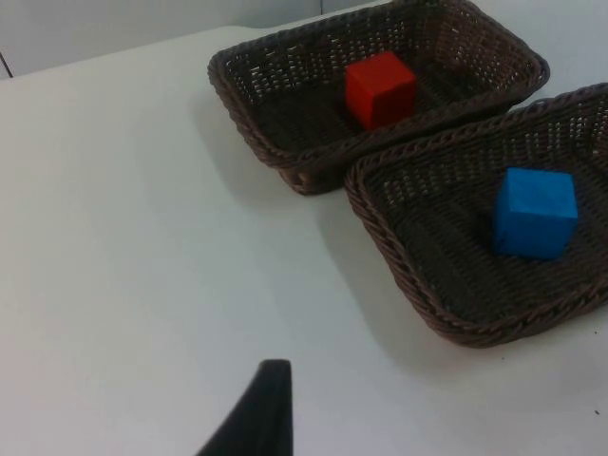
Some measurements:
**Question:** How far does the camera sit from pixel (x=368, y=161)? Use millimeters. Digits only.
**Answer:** 484

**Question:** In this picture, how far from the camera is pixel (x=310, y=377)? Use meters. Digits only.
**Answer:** 0.429

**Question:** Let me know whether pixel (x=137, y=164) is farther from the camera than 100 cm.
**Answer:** No

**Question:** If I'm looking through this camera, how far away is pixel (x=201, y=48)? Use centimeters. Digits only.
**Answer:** 71.7

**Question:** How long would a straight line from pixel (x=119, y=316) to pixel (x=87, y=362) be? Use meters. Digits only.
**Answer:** 0.043

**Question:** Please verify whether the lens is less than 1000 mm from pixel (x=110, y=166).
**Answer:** Yes

